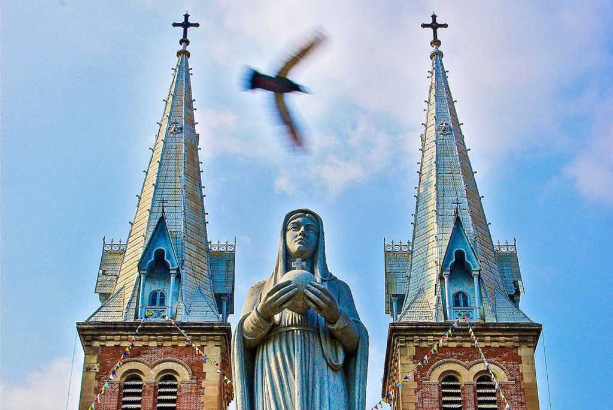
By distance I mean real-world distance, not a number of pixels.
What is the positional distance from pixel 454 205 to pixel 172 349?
10.7m

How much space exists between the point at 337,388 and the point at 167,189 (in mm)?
33152

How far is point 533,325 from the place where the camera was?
40.8m

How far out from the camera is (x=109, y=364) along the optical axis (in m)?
39.9

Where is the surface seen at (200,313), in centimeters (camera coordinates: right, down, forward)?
(-305, 312, 4128)

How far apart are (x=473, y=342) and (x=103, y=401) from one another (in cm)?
1045

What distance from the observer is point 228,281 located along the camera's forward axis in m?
45.4

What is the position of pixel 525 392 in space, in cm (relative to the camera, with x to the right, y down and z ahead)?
(607, 519, 3991)

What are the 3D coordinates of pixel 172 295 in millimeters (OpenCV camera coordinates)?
(-3914, 2653, 42094)

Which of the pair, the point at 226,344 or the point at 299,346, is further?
the point at 226,344

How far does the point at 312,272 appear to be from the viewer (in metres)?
13.8

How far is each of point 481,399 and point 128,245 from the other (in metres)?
12.4

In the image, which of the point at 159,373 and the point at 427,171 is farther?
the point at 427,171

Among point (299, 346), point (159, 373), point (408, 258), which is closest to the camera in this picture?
point (299, 346)

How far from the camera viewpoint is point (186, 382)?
131ft

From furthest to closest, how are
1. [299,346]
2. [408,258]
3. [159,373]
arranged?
[408,258] → [159,373] → [299,346]

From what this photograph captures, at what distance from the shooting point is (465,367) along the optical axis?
40.1m

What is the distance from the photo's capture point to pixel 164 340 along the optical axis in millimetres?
40344

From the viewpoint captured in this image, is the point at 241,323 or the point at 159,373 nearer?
the point at 241,323

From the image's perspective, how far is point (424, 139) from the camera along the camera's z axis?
49.0 metres

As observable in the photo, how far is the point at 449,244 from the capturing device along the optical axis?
1727 inches

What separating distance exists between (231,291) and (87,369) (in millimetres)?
6739

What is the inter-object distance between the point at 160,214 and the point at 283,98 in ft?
105
